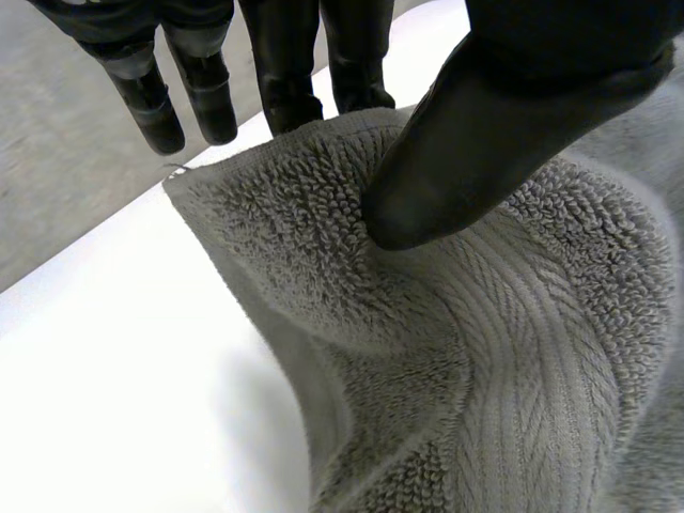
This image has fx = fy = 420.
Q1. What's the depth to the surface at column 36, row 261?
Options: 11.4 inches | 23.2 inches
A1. 23.2 inches

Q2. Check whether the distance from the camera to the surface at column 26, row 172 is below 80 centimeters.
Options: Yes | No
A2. Yes

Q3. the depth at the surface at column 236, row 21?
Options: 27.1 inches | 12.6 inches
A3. 27.1 inches

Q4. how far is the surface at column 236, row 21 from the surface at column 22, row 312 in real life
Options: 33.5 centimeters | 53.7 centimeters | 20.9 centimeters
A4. 53.7 centimeters

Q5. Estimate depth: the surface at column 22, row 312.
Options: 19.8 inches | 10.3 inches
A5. 19.8 inches

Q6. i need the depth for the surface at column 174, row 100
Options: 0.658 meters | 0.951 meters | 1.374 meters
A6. 0.658 meters

